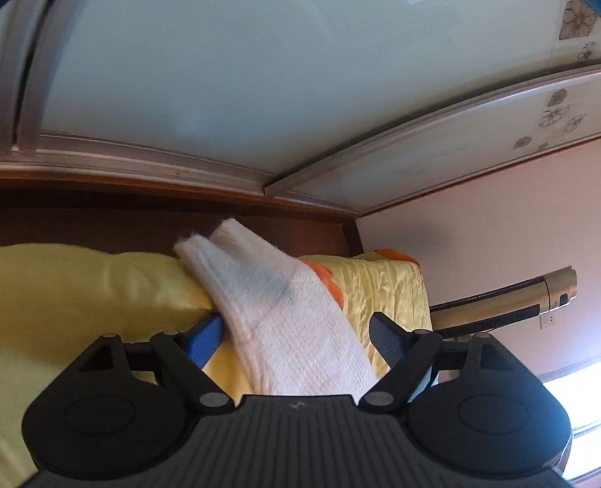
<question>how far away is the point at x=370, y=178 from the camera in this shot</question>
<answer>Roughly 95.1 cm.</answer>
<question>What's the front-to-back distance from the point at x=471, y=104 to the point at x=390, y=217, relative to the camera?</question>
<answer>By about 92.5 cm.</answer>
<question>Tell me if the point at x=430, y=268 is beyond 200 cm from the camera.</question>
<answer>no</answer>
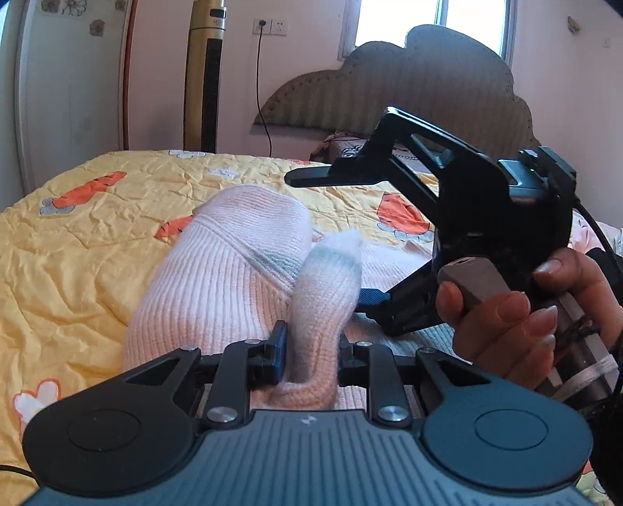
<question>how far away is the point at x=416, y=337 from the camera in this shot</question>
<answer>Roughly 22.3 cm.</answer>
<question>What's the front-to-back distance from the point at x=393, y=267 to the point at x=420, y=41, relative to the camera?</question>
<answer>By about 82.5 cm.</answer>
<question>Tell me if the point at x=169, y=67 is beyond 76 cm from the camera.</question>
<answer>yes</answer>
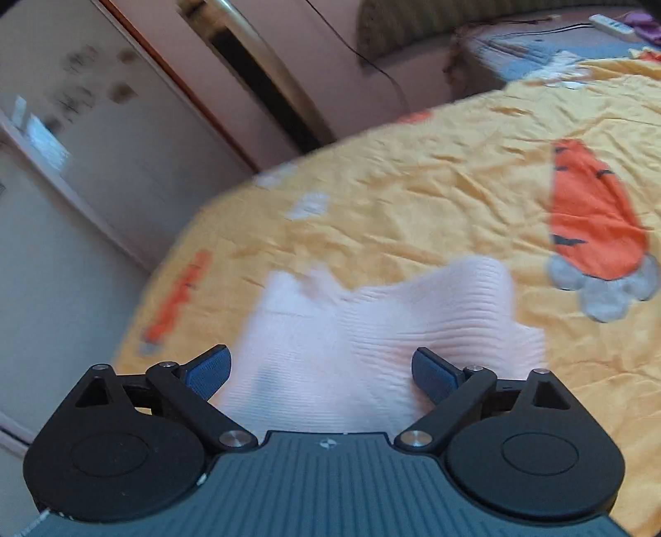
<question>how far away is the point at x=501, y=197 from the camera in this shot</question>
<answer>Roughly 25.6 cm.</answer>
<question>What's the front-to-back distance from the point at x=399, y=125 to the point at x=305, y=127, relative to the camera?</question>
<answer>By about 33.5 cm.</answer>
<question>Tell me if the point at x=581, y=191 is beyond 9.3 cm from the camera.</question>
<answer>yes</answer>
